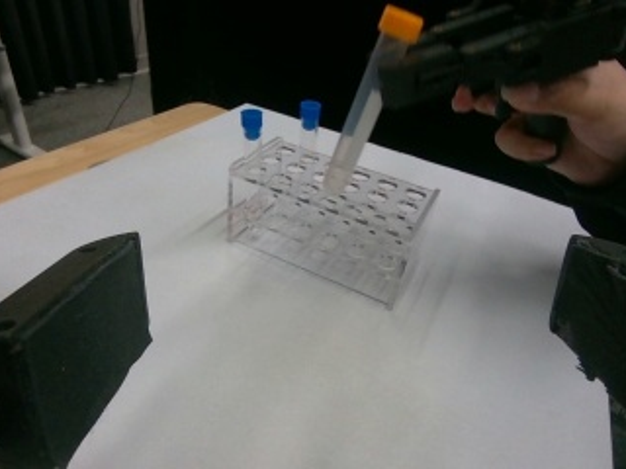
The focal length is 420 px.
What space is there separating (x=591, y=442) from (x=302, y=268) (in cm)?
22.7

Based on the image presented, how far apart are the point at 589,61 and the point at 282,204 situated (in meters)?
0.210

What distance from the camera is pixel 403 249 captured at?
295 millimetres

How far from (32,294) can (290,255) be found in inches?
12.09

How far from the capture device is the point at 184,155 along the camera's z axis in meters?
0.493

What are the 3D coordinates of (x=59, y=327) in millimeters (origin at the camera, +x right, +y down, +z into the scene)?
(-36, 13, 60)

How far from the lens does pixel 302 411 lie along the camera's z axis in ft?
0.824

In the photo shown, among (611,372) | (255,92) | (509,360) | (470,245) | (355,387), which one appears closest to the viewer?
(611,372)

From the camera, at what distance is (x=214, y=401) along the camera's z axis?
0.248 m

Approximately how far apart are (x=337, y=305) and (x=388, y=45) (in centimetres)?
18.8

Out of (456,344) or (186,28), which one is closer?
(456,344)

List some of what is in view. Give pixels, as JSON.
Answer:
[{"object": "clear plastic rack", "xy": [331, 221]}]

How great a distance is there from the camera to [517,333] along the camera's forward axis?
328 millimetres

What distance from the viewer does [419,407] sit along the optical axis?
0.264 m

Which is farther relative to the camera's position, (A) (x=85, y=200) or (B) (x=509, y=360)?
(A) (x=85, y=200)

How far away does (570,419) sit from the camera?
0.272 metres

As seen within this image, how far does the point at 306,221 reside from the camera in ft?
1.063

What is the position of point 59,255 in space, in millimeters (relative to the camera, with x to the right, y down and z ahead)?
(-201, 16, 331)
